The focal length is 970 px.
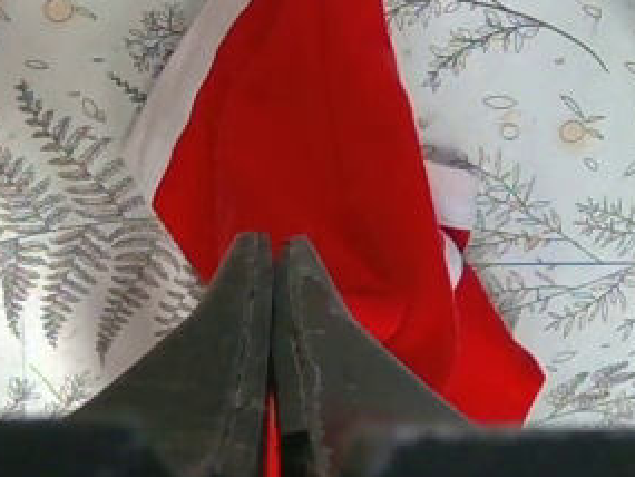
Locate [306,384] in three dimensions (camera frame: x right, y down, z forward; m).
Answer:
(-0.001, 0.013, 0.088)

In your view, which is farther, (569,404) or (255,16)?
(569,404)

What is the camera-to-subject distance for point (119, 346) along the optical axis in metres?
0.340

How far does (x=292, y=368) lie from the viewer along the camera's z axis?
0.305ft

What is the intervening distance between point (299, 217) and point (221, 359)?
0.439ft

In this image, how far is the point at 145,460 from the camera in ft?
0.131

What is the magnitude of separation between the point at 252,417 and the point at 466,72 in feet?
0.846

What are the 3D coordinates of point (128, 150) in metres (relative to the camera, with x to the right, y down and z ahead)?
(-0.062, -0.029, 0.314)

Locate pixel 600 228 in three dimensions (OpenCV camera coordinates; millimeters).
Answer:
(101, -4, 352)

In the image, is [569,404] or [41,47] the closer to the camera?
[41,47]

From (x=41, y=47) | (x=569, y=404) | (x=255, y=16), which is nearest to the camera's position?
(x=255, y=16)

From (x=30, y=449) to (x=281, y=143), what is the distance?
8.21 inches

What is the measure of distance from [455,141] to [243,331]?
241mm

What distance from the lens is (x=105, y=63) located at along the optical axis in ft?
0.997

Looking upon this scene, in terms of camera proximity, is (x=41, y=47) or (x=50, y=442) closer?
(x=50, y=442)

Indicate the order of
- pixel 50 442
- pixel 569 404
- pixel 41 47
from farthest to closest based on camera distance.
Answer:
pixel 569 404, pixel 41 47, pixel 50 442

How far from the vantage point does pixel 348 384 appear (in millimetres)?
88

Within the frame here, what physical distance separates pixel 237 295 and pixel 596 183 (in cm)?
25.7

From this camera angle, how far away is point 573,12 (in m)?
0.321

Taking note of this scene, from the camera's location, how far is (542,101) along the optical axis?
1.087 ft

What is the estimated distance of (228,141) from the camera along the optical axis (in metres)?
0.260

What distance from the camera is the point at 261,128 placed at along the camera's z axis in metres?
0.247
